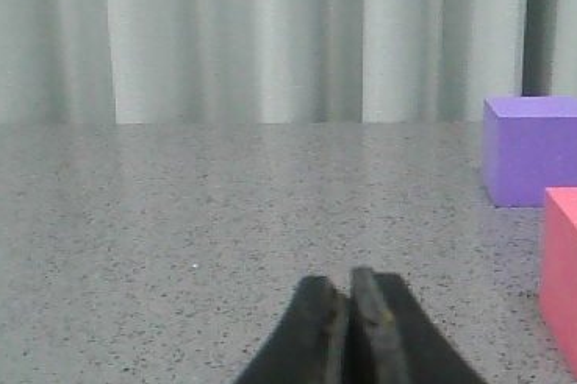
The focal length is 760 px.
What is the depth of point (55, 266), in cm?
41.6
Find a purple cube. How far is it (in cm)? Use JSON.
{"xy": [538, 139], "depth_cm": 48.2}
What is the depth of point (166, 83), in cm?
72.9
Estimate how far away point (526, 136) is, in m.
0.482
